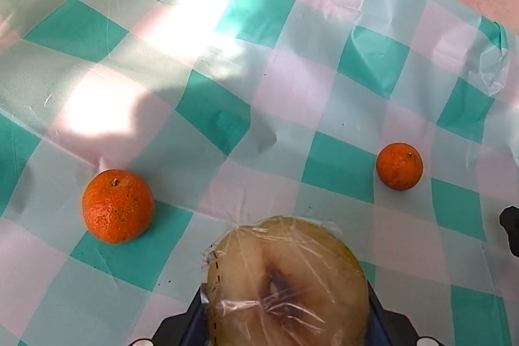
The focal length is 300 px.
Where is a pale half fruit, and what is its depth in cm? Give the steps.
Position in the image: (286, 286)
Edge pixels: (209, 313), (364, 276)
Apparent size = √((364 − 209)² + (313 − 276)²) = 159 px
True size ≈ 5.7 cm
Depth = focal length × true size / apparent size = 300 × 5.7 / 159 = 10.8 cm
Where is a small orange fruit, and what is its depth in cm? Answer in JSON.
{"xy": [117, 202], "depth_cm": 13.0}
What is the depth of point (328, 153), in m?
0.23
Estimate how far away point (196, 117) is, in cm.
17.5
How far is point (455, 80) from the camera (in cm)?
22.9
